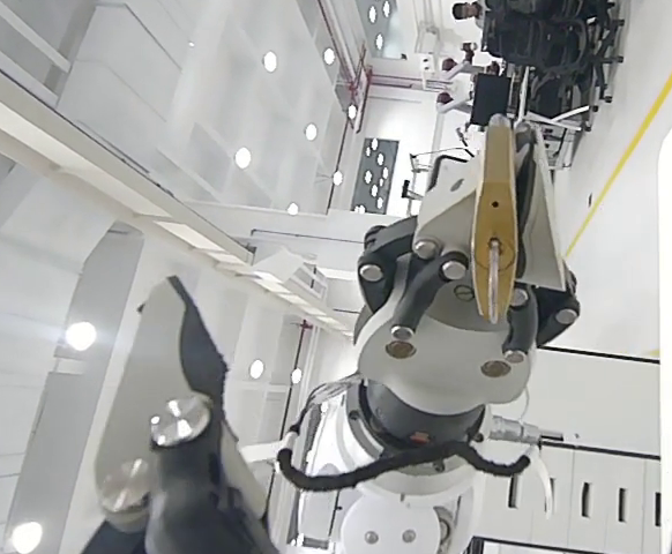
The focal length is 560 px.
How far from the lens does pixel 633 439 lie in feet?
7.017

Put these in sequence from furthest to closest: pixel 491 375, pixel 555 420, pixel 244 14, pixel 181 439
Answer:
pixel 244 14 → pixel 555 420 → pixel 491 375 → pixel 181 439

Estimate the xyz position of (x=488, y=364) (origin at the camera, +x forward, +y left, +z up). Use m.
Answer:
(0.224, -0.064, -0.036)

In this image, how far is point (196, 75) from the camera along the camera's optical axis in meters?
4.361

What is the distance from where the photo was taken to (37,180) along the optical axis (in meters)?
3.394

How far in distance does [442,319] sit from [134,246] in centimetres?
431.3

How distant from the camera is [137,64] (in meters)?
3.908

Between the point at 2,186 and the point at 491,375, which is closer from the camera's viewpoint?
the point at 491,375

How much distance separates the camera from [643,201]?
9.624 ft

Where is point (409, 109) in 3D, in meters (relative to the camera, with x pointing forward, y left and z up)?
(6.086, -0.847, 1.901)

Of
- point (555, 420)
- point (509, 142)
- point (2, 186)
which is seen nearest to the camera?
point (509, 142)

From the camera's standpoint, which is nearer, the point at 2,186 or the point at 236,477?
the point at 236,477

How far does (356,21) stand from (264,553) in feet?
22.119

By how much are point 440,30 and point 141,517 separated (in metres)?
6.324

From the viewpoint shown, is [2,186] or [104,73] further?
[104,73]

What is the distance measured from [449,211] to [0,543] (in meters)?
4.260

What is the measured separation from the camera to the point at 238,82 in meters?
5.132

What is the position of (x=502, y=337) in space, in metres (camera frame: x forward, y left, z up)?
(0.206, -0.065, -0.023)

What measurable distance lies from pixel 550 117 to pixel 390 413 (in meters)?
5.188

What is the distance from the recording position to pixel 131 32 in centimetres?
379.0

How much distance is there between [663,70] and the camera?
8.842ft

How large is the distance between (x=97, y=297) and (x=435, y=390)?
4.210 metres

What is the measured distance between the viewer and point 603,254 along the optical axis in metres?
3.749
